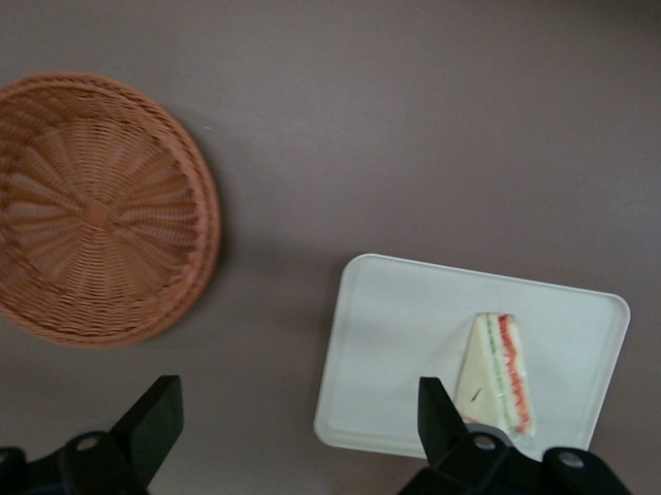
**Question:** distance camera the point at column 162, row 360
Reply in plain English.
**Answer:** It's roughly 51.1 cm from the lens.

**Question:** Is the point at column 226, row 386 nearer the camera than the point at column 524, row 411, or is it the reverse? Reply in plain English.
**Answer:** The nearer one is the point at column 524, row 411.

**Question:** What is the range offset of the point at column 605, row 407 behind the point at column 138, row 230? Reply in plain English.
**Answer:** Around 7.7 cm deeper.

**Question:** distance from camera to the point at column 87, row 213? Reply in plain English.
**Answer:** Depth: 46.4 cm.

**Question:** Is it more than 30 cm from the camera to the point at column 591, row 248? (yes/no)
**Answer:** Yes

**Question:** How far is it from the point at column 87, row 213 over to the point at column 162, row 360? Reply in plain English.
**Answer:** Approximately 20.1 cm.

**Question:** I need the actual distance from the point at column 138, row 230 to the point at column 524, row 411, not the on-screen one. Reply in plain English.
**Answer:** Somewhere around 48.3 cm.

